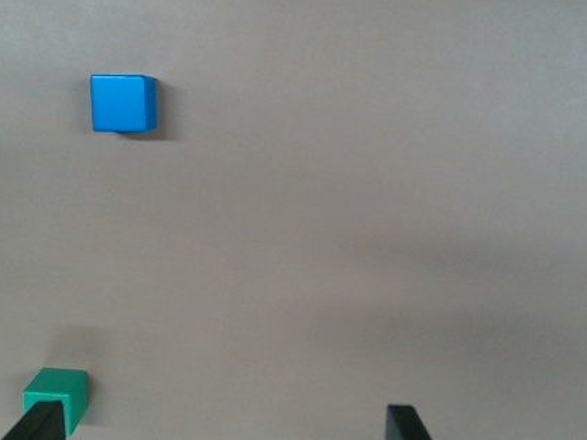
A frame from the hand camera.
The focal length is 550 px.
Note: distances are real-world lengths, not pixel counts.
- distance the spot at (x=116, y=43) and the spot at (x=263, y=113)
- Approx. 0.154 meters
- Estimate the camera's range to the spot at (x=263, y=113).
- Approx. 0.531 meters
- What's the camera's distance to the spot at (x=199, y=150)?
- Approx. 0.536 meters
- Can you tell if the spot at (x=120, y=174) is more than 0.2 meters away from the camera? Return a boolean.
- True
